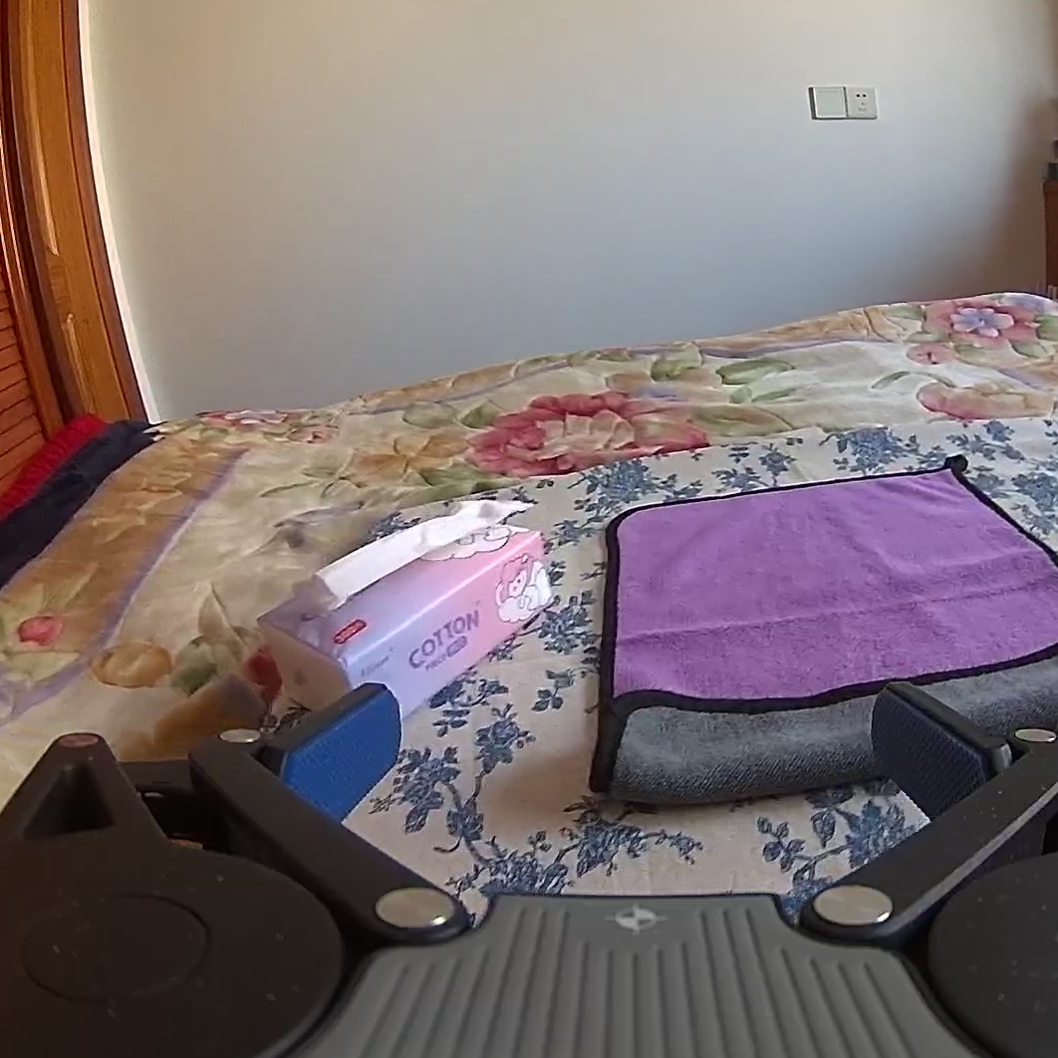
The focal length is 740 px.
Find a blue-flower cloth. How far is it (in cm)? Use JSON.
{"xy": [490, 805], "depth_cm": 31.4}
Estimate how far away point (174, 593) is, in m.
0.558
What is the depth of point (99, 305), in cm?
149.6
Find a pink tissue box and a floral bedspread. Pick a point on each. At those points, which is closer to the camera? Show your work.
Pink tissue box: at (412, 630), depth ≈ 37.1 cm
Floral bedspread: at (125, 635), depth ≈ 50.6 cm
Comparison: 37.1 < 50.6
Answer: pink tissue box
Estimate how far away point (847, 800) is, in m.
0.291
